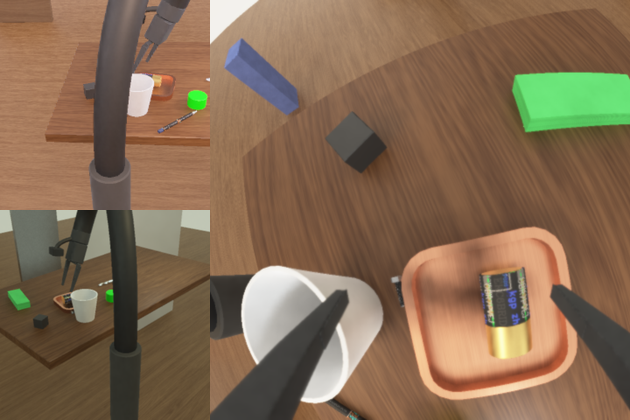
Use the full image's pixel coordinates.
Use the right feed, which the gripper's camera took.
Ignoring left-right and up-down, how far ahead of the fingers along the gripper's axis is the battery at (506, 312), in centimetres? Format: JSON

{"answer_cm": 2.4}

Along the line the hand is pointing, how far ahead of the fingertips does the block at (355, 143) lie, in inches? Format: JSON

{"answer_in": 3.6}

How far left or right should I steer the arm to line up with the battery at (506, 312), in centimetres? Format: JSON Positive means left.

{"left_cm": -3.8}

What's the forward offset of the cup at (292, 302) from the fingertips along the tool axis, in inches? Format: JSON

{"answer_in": 1.7}

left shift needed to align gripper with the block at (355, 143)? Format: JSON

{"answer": true}

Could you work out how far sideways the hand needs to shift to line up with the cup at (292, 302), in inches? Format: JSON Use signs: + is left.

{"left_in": 4.8}

